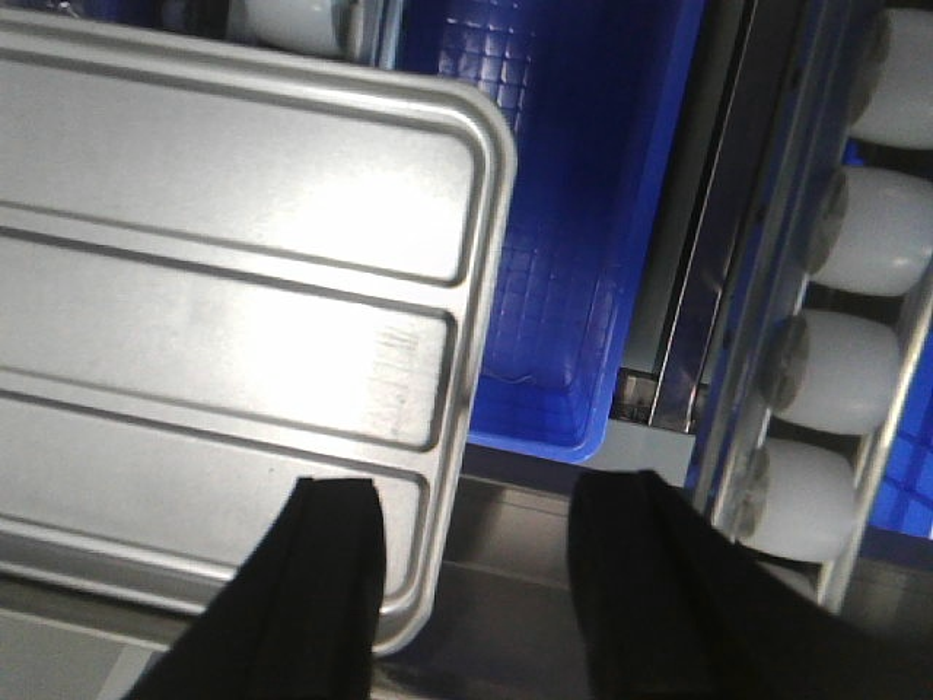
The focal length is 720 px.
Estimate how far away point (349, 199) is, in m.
0.156
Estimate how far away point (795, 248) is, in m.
0.199
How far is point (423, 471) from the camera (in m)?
0.167
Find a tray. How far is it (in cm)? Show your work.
Pixel: (219, 293)
Edges: (172, 609), (265, 51)
Apparent size = sqrt((265 - 172)^2 + (609 - 51)^2) = 566 px
Actual size: about 13.2 cm
Depth = focal length * actual size / apparent size = 720 * 13.2 / 566 = 16.8 cm
